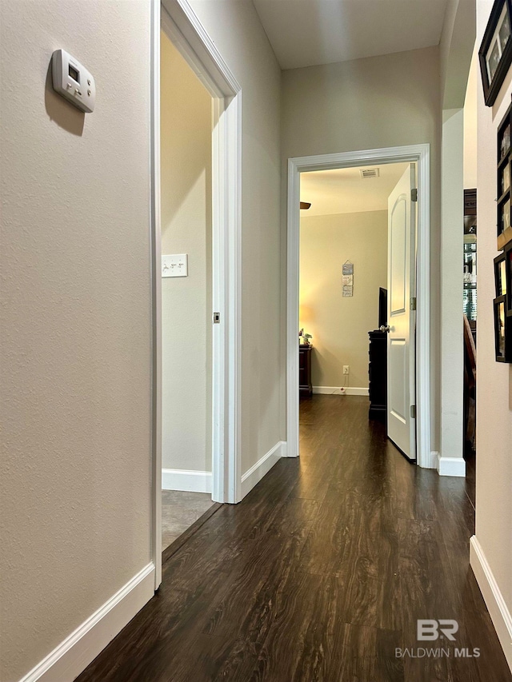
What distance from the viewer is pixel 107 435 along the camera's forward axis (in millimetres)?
1220

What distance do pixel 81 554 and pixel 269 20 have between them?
295 centimetres

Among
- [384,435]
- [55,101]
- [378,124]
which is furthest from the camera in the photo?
[384,435]

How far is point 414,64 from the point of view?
297 cm

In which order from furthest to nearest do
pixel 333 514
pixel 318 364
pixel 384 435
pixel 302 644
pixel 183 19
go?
pixel 318 364, pixel 384 435, pixel 333 514, pixel 183 19, pixel 302 644

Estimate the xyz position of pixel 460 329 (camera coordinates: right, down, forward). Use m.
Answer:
(1.23, -0.07, 2.75)

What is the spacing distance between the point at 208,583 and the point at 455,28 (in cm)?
277

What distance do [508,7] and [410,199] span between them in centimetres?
198

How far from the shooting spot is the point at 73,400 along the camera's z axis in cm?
109

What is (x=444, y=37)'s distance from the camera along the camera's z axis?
8.79 ft

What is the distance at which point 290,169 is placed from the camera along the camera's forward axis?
3.16m

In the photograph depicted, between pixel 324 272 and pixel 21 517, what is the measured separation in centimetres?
618

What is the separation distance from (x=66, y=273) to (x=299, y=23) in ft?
8.24

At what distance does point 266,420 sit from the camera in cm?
282

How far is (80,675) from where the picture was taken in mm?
1084

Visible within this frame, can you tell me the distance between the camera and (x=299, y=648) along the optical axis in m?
1.19

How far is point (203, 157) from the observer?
2.48 m

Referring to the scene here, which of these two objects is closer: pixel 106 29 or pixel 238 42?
pixel 106 29

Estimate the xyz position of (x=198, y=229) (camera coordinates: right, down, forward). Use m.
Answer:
(-0.31, -0.61, 2.48)

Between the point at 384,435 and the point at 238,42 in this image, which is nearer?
the point at 238,42

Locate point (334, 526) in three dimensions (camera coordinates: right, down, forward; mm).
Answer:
(341, 804, 1975)

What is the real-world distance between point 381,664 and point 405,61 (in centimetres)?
329
